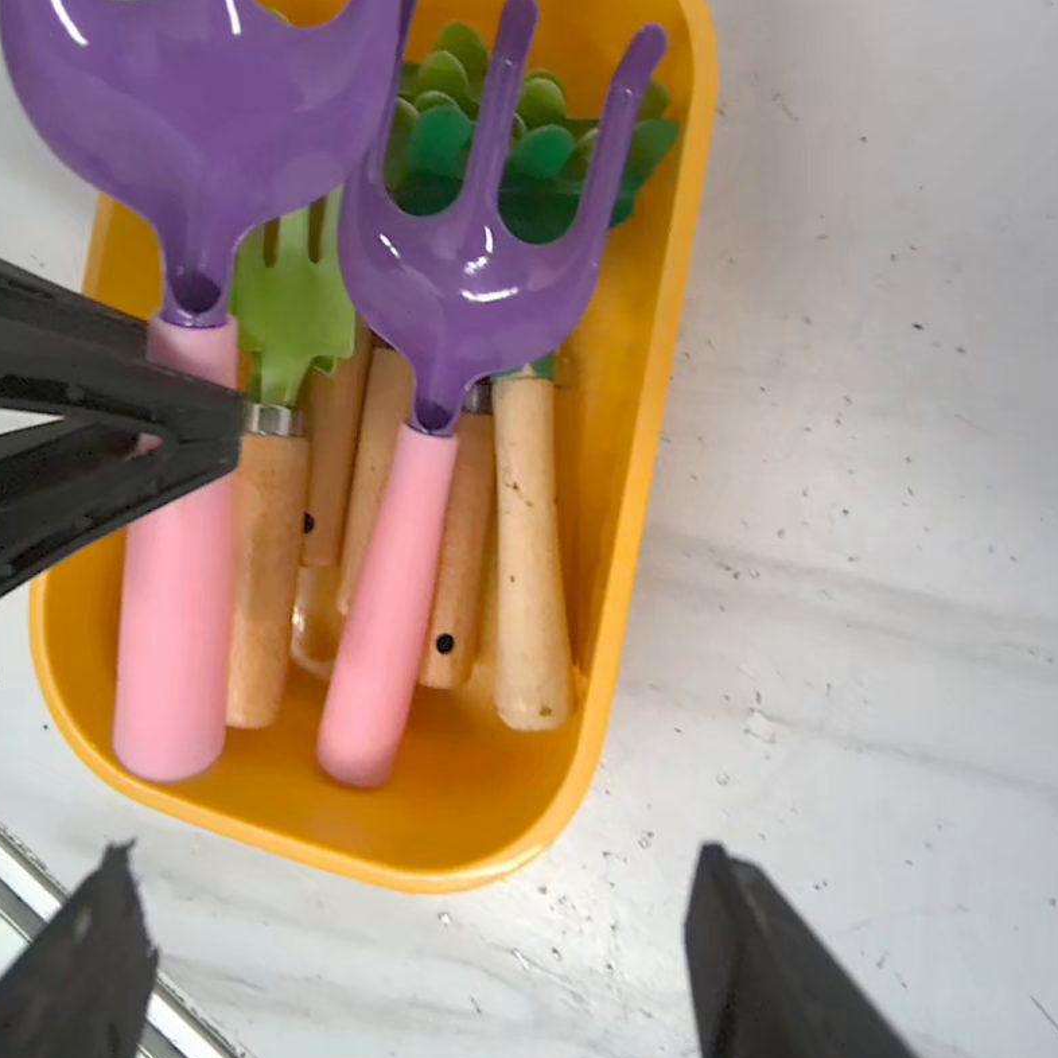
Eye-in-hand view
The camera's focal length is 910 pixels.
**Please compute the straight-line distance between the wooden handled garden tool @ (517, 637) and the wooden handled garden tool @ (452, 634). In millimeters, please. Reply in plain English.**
About 34mm.

